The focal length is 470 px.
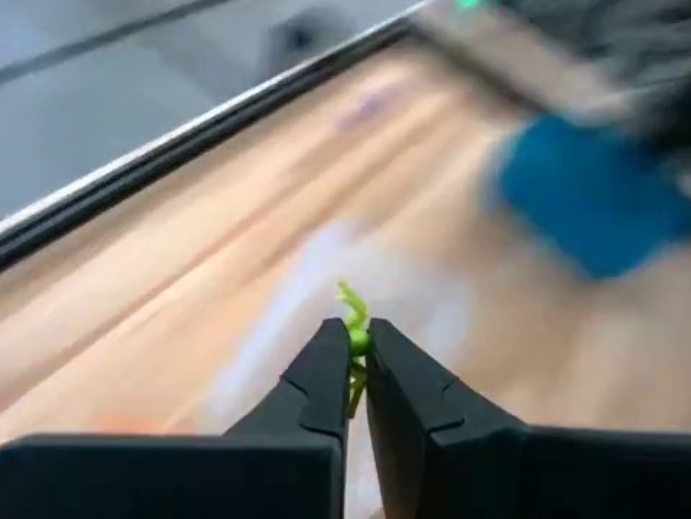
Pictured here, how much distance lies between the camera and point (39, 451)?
0.110ft

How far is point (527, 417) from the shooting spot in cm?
40.5

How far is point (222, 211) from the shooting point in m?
0.44

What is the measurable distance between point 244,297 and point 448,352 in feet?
0.61

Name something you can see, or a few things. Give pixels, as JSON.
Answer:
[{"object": "yellow-green trinket", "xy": [353, 316]}]

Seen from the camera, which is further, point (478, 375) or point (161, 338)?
point (478, 375)

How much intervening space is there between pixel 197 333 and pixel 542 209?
366 mm

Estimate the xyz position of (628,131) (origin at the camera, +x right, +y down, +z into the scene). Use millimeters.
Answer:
(335, -151, 575)

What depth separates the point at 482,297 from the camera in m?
0.47

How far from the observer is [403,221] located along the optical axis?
1.627 feet

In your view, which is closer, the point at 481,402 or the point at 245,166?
the point at 481,402

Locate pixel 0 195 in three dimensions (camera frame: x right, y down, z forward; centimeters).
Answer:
(-103.3, -19.2, 132.0)

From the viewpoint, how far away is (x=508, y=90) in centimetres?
67.4

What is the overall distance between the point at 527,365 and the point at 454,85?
413 mm

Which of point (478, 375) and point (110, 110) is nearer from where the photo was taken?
point (478, 375)

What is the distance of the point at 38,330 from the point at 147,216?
13.2 cm

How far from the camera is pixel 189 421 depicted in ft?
1.07

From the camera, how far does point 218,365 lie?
355mm
